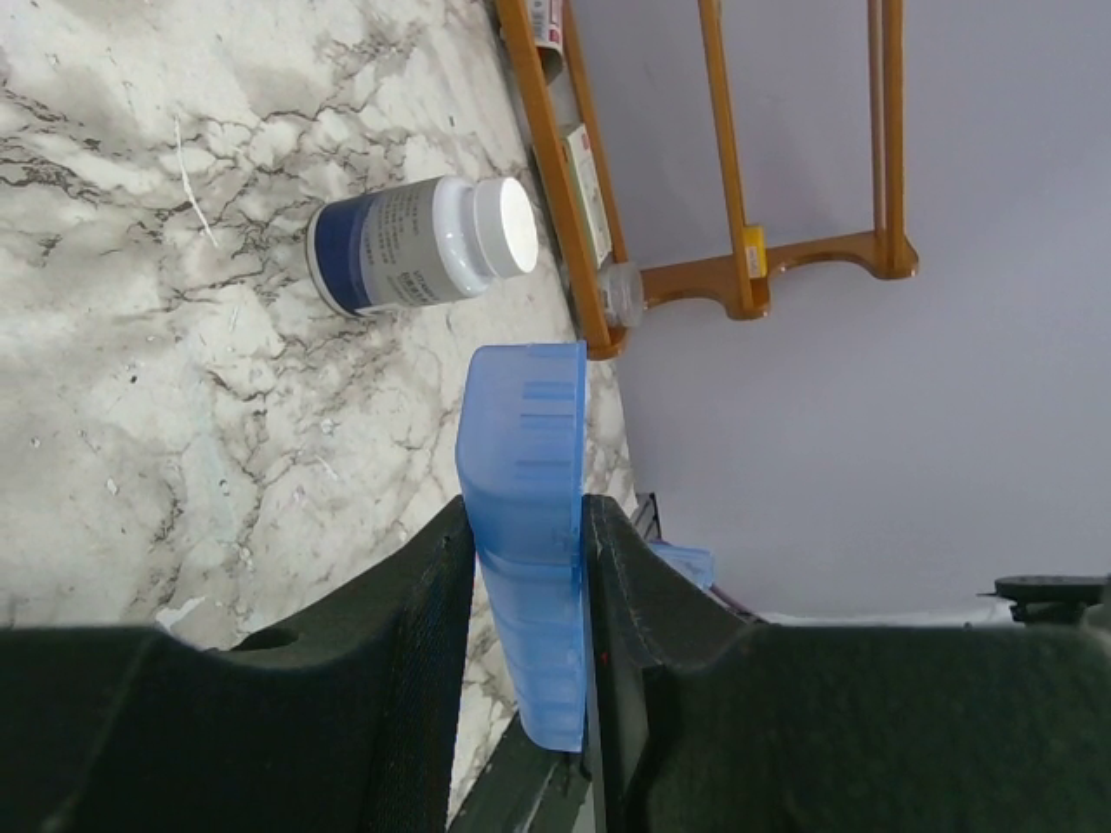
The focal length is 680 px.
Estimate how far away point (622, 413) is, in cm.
78.9
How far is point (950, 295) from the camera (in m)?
0.70
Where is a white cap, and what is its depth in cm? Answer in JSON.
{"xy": [504, 209], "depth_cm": 26.0}
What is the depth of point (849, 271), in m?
0.72
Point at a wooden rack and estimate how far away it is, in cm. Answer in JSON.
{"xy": [880, 250], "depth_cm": 63.4}
